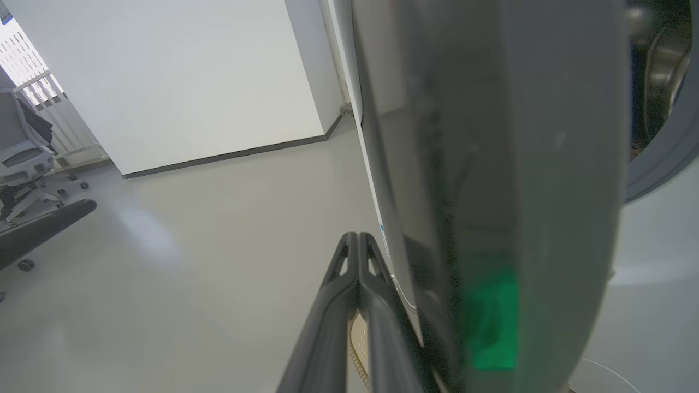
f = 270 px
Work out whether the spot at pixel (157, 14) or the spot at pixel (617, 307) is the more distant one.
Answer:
The spot at pixel (157, 14).
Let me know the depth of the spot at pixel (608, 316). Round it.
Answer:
28 centimeters.
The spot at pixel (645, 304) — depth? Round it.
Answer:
24 centimeters.
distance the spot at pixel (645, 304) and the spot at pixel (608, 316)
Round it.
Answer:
5 centimeters.
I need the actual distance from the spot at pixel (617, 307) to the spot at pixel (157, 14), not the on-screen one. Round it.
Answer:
188 centimeters.
